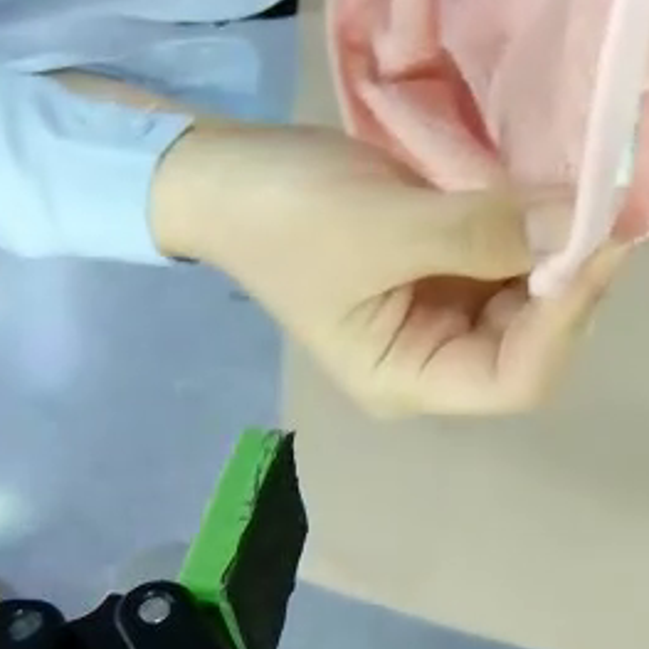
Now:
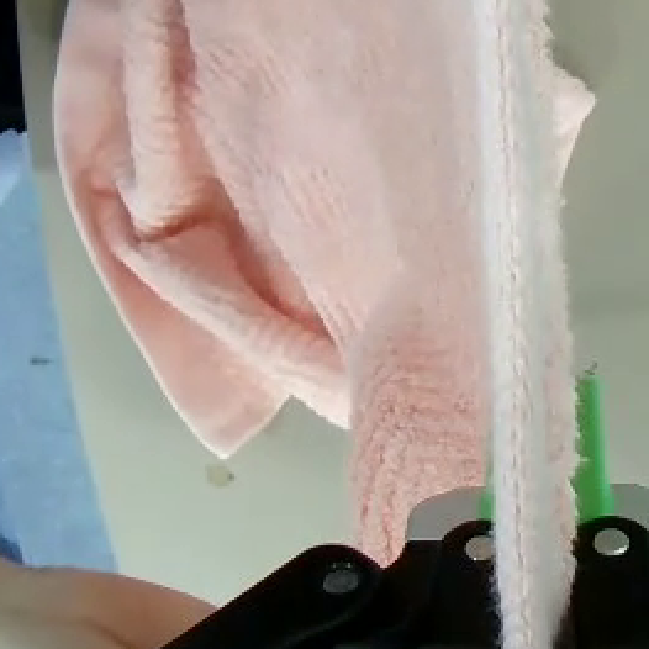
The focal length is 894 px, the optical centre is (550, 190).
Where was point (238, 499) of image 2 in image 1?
hidden
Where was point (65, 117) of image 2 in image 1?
out of view
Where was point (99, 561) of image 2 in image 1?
hidden
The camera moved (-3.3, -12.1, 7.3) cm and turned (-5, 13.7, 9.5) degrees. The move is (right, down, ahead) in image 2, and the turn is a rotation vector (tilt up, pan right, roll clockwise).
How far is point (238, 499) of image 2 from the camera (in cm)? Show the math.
Same point in image 1: hidden, so can't triangulate
Estimated depth ≈ 53.4 cm
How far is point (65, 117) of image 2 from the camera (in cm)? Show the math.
Same point in image 1: out of view, so can't triangulate
Estimated depth ≈ 47.5 cm
